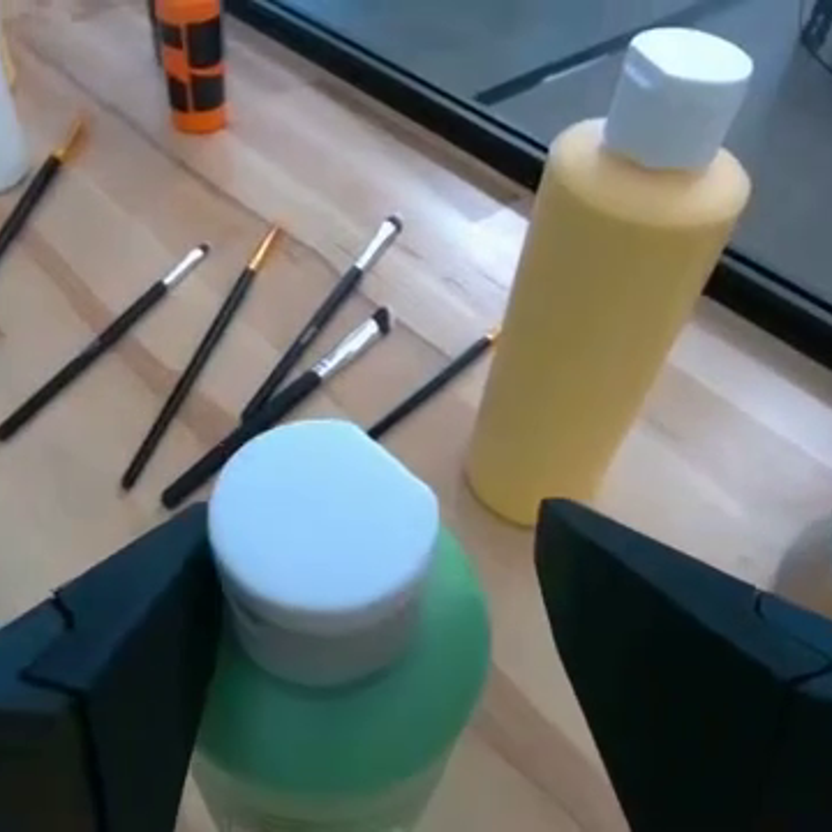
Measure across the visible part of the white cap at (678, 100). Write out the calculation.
Actual size ≈ 2.6 cm
Edges: (621, 82), (733, 119)
Apparent size = √((733 − 621)² + (119 − 82)²) = 118 px
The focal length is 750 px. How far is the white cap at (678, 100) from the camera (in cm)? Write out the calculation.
Depth = focal length × actual size ÷ apparent size = 750 × 2.6 ÷ 118 = 16.5 cm
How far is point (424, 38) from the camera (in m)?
2.449
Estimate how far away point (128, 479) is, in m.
0.283
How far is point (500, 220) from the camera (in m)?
0.396
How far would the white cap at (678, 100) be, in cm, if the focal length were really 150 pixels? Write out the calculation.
Depth = focal length × actual size ÷ apparent size = 150 × 2.6 ÷ 118 = 3.3 cm
